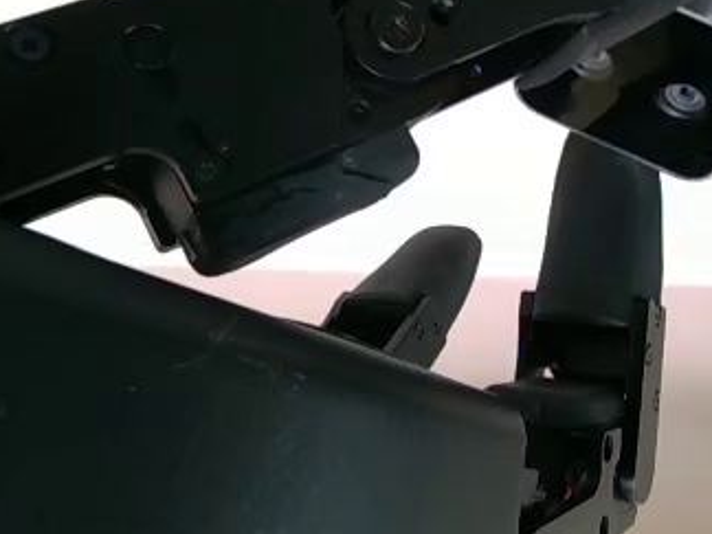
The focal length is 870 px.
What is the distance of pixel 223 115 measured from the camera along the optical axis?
0.081 metres

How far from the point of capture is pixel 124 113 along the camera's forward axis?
0.255ft

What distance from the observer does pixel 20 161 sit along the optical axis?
0.247ft

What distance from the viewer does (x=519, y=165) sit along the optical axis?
0.420 metres

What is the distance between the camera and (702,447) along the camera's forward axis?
96.9 centimetres

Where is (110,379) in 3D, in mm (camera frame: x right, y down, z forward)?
(-16, 7, 61)

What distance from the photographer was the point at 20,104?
0.075 meters

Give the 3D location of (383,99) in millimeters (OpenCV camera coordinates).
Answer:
(3, -17, 86)

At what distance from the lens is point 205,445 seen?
6.5 centimetres

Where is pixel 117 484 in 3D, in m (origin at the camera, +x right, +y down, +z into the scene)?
(-0.016, 0.014, 0.061)

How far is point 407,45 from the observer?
3.37 inches

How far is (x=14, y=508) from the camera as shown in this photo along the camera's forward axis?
58mm
